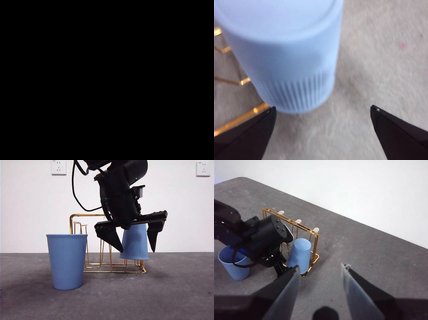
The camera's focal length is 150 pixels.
Let me know the depth of the rack located at (297, 226).
1. 195 centimetres
2. 98 centimetres
3. 50 centimetres
4. 386 centimetres
3. 50 centimetres
Which way should I jog the tool to line it up with the rack located at (297, 226), left or right?
1. right
2. left
2. left
